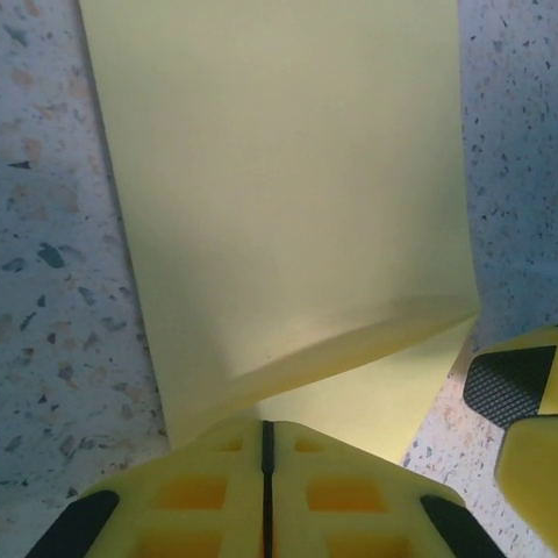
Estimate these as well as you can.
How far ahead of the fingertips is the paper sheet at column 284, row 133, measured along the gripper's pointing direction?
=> Around 3.7 centimetres forward.
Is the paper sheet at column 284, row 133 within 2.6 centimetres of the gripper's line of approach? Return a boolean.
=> False
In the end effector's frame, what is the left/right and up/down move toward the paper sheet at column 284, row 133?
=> Shift 0.3 centimetres right and 5.6 centimetres up.
